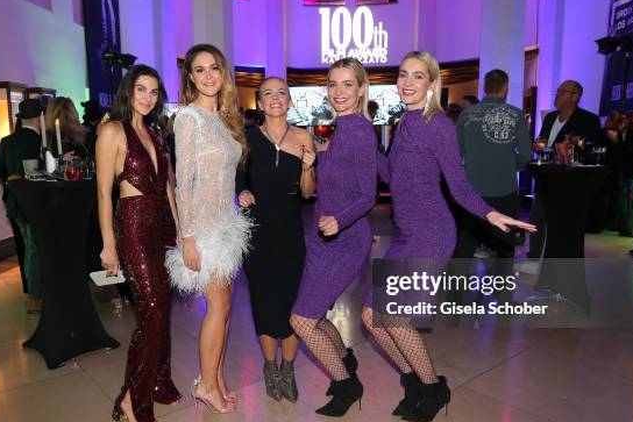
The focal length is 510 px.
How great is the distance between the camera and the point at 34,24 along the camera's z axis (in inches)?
273

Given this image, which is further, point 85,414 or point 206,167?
point 85,414

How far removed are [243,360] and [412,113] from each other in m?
1.83

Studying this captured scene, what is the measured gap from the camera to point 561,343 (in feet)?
11.2

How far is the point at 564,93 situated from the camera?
4.46 m

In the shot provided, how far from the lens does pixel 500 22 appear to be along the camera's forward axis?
7797 millimetres

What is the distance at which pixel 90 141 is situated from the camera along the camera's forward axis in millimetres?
4511

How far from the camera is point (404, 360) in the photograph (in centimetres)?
257

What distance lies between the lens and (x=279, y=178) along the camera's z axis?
244cm

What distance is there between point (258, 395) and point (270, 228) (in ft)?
3.09

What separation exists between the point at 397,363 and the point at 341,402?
340 millimetres

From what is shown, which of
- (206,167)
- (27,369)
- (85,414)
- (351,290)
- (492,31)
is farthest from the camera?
(492,31)

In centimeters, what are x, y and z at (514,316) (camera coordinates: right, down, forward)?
(152, 81, 394)

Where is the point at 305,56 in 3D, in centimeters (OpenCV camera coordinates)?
(-33, -459, 1519)

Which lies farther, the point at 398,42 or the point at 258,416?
the point at 398,42

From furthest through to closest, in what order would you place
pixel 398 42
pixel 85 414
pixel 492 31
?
pixel 398 42 → pixel 492 31 → pixel 85 414

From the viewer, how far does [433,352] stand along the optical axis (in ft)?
10.7

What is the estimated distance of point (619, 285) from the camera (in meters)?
4.80

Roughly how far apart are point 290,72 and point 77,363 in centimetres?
1325

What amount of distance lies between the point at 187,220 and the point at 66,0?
7.34m

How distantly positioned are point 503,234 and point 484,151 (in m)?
0.80

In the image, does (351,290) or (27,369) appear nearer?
(27,369)

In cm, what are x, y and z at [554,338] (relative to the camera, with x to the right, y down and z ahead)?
(162, 87, 350)
